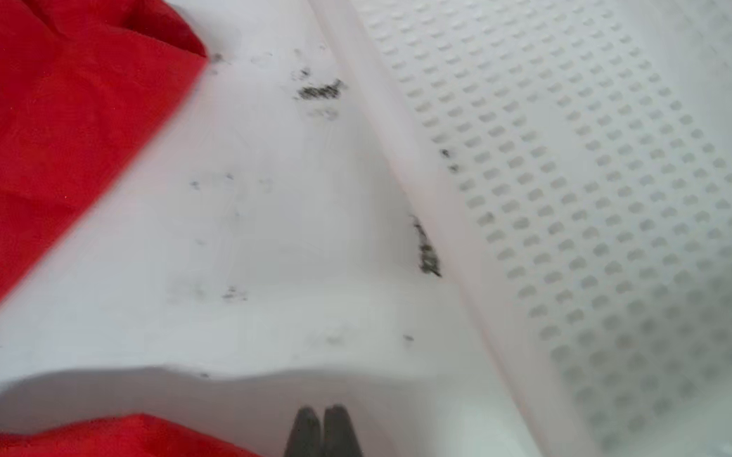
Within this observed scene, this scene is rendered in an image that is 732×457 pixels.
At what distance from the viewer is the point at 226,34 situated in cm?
26.1

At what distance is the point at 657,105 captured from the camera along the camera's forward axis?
0.961 feet

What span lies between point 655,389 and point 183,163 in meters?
0.25

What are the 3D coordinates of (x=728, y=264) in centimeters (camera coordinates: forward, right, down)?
(27.4, 18.9, 1.5)

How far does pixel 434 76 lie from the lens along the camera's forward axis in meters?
0.28

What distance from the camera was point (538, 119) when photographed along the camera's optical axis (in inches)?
10.91

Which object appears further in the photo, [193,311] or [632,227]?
[632,227]

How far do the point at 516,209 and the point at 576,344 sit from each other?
0.07 meters

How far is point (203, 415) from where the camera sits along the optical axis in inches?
8.38

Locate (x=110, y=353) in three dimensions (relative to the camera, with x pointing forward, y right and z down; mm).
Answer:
(212, -115, 52)

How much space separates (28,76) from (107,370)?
0.13 m

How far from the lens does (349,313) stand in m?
0.23

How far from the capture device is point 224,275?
22.8 centimetres

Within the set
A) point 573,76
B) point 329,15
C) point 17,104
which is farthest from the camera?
point 573,76

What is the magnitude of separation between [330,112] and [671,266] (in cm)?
19.4

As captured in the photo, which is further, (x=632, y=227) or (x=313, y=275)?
(x=632, y=227)

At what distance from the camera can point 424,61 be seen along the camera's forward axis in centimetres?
27.6
